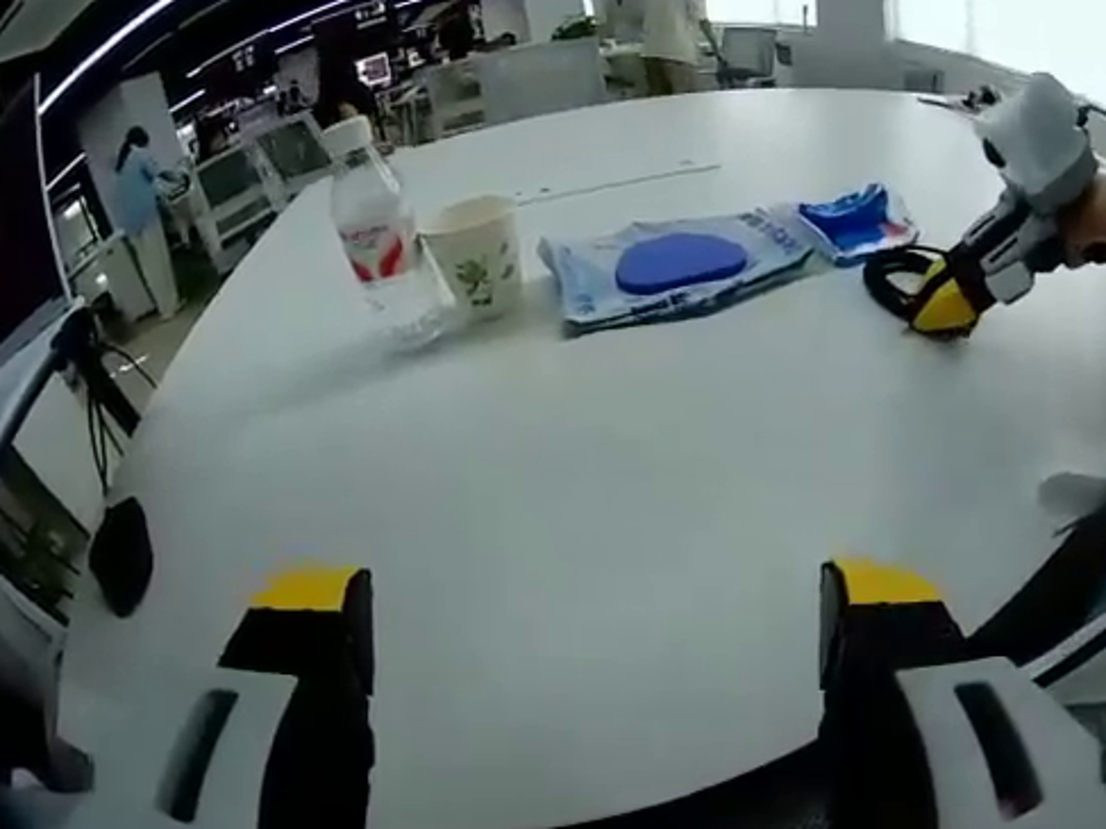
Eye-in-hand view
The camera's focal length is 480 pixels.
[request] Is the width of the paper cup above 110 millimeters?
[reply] no
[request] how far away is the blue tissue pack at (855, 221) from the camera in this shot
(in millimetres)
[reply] 395
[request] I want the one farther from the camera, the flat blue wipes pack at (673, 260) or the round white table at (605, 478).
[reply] flat blue wipes pack
